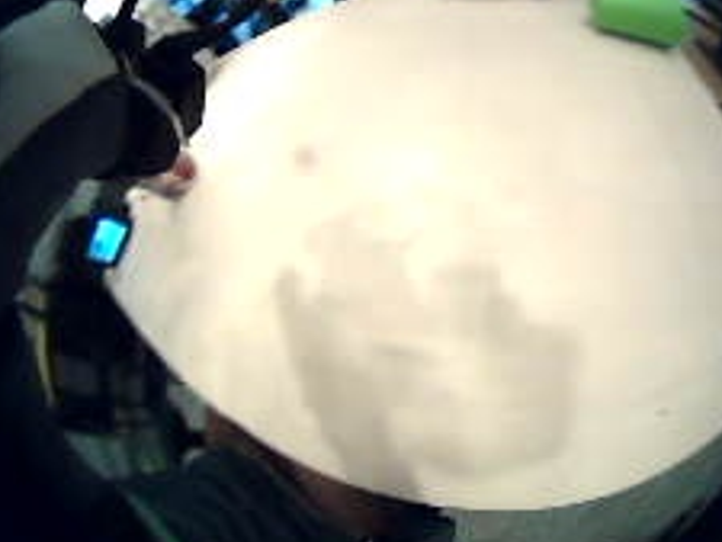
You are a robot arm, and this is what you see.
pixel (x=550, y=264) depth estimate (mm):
168
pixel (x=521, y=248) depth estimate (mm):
176
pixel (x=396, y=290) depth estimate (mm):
194
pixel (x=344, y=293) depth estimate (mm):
202
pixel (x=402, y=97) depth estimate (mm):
229
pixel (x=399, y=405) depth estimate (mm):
179
